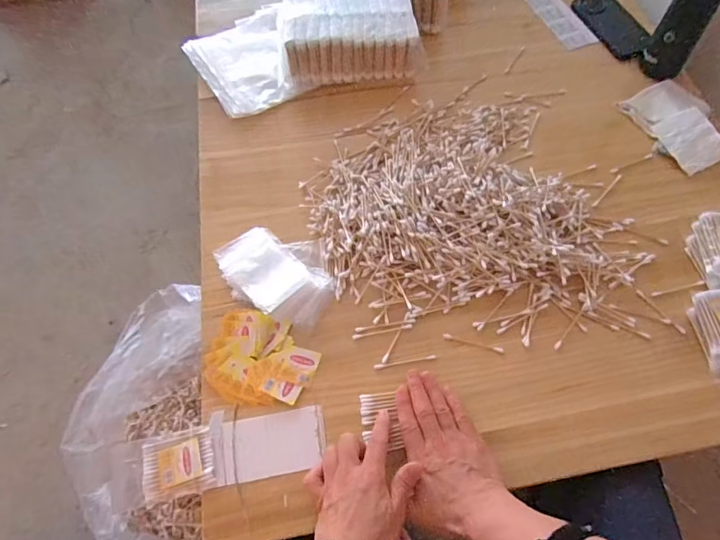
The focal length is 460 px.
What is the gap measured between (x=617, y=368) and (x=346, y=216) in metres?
0.347

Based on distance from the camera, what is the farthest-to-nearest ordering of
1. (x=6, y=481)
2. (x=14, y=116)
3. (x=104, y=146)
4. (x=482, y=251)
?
1. (x=14, y=116)
2. (x=104, y=146)
3. (x=6, y=481)
4. (x=482, y=251)

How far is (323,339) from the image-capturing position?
0.513 meters

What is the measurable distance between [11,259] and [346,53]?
1.035 meters

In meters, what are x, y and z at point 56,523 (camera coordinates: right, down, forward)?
(-0.625, 0.526, 0.977)

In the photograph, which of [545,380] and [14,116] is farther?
[14,116]

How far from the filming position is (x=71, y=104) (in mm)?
1456

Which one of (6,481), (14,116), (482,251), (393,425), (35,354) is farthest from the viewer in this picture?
(14,116)

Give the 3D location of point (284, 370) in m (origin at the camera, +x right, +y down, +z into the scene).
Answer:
(-0.080, 0.109, 0.497)

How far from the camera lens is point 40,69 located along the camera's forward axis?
154.9cm

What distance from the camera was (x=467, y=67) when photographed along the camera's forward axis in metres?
0.701

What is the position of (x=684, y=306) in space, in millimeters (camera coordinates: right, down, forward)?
(362, 41, 484)

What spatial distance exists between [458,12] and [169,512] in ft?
3.179

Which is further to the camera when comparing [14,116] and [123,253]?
[14,116]

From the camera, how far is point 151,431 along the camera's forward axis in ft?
2.753

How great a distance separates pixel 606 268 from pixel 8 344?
1258 millimetres

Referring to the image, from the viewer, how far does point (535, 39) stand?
70.5cm

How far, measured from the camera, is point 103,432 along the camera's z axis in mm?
818

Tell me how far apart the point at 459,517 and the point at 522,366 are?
0.168 metres

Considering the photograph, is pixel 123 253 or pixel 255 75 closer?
pixel 255 75

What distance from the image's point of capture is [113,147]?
128.8 cm

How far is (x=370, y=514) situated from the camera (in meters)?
0.386

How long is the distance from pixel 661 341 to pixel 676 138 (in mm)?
277
